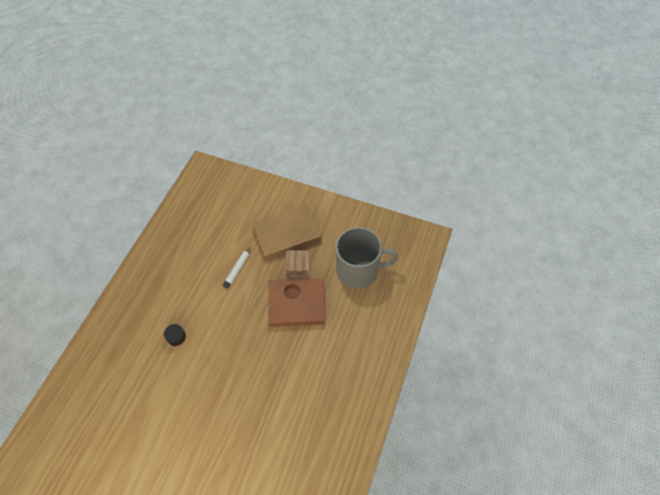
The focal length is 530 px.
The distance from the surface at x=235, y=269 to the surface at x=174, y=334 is 183 mm.
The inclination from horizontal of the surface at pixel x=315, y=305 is 0°.
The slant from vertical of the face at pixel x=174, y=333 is 89°.
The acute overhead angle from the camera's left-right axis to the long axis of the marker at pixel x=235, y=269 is 64°.
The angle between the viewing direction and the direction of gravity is 30°.
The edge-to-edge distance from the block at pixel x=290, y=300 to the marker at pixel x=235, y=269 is 73 mm.
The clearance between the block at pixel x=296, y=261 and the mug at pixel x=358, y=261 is 58 mm.
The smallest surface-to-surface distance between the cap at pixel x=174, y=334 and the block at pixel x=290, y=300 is 168 mm.
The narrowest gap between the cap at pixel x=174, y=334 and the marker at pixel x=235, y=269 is 120 mm.
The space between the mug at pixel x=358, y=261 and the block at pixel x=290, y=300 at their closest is 33 mm.
